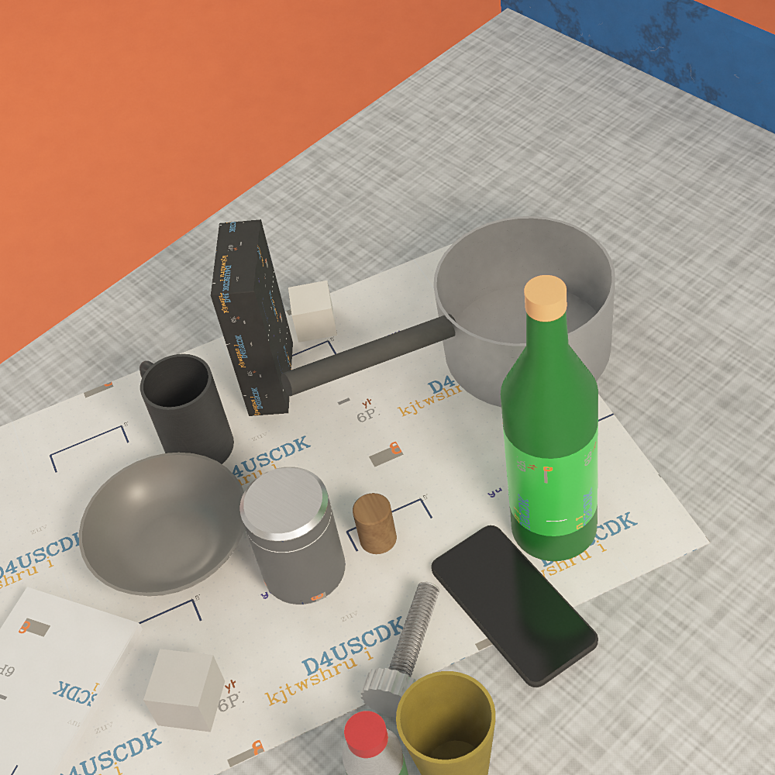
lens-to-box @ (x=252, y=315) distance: 1180 millimetres
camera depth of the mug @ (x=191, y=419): 1193 millimetres
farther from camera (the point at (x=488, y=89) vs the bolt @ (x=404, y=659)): the point at (x=488, y=89)
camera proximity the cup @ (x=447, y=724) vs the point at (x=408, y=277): the cup @ (x=447, y=724)
